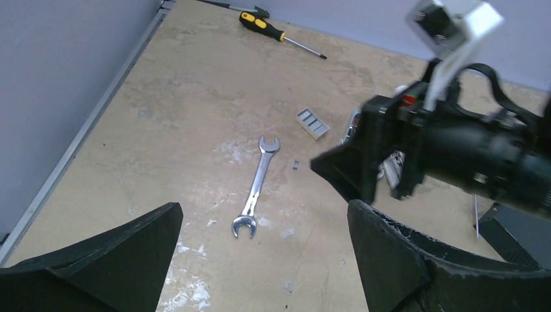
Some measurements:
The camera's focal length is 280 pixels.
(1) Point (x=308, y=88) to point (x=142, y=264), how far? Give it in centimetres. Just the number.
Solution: 47.6
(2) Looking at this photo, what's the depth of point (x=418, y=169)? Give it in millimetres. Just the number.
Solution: 220
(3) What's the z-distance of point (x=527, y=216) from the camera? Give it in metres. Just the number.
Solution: 0.418
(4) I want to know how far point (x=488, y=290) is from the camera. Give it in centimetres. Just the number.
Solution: 5.0
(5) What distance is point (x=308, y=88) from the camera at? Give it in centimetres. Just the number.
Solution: 53.3
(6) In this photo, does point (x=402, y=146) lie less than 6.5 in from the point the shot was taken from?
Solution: no
